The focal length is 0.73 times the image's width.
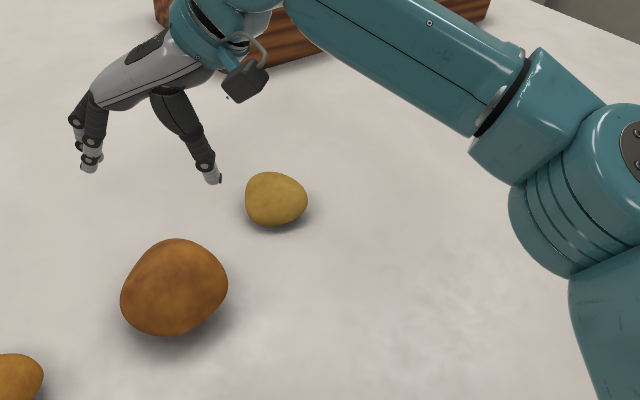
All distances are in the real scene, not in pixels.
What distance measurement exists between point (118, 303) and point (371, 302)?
333mm

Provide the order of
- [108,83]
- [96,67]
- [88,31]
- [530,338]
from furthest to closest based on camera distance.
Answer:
1. [88,31]
2. [96,67]
3. [530,338]
4. [108,83]

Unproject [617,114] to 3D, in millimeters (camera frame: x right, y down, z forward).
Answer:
(175, -50, 278)

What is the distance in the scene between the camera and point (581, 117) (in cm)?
28.6

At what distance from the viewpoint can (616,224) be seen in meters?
0.26

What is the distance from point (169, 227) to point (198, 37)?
1.388 ft

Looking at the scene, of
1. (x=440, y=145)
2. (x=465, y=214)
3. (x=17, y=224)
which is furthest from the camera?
(x=440, y=145)

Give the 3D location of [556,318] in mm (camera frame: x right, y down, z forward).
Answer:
(331, 166, 659)

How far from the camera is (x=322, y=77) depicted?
1086 mm

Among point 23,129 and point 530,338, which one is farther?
point 23,129

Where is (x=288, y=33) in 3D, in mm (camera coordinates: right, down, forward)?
(-71, -377, 1065)

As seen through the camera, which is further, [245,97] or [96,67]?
[96,67]

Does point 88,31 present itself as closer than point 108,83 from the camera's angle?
No

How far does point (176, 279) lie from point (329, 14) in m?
0.36

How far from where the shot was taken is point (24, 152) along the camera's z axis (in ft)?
2.61

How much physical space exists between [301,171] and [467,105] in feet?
1.80

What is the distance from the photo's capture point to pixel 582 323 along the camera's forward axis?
0.28m

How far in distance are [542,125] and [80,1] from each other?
132.7cm

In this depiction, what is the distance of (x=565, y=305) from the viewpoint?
678 mm

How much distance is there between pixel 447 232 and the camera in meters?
0.76

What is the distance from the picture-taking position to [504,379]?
1.916ft

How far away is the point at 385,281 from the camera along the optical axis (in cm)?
67.6

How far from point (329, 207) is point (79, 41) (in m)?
0.76
